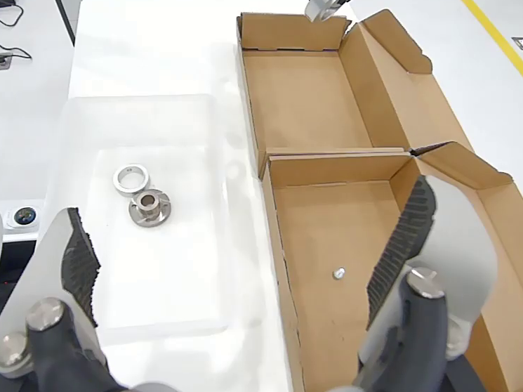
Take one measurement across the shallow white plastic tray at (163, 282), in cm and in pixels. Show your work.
True size ~ 30.6 cm
Opposite edges: (128, 96), (140, 339)
Size in pixels = sqrt((140 - 128)**2 + (339 - 96)**2) = 243 px
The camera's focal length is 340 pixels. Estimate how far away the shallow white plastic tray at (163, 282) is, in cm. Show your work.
Distance from the camera = focal length * true size / size in pixels = 340 * 30.6 / 243 = 42.8 cm
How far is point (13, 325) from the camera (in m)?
0.081
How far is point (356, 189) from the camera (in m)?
0.517
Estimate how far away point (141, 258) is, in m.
0.434
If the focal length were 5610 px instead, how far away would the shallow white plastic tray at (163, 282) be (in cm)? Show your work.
Distance from the camera = focal length * true size / size in pixels = 5610 * 30.6 / 243 = 706.4 cm
